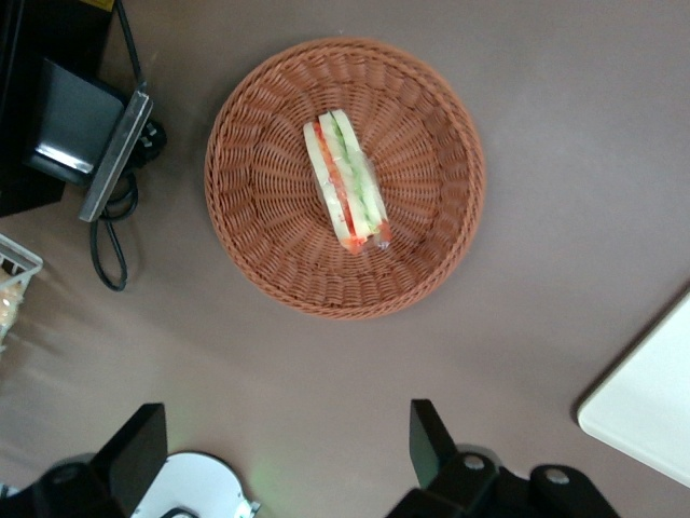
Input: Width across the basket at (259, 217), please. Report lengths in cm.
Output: 29.1 cm
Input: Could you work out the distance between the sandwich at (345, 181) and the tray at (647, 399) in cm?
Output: 50.5 cm
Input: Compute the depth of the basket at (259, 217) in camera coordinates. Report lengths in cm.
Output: 49.9 cm
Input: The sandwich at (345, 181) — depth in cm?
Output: 39.3 cm
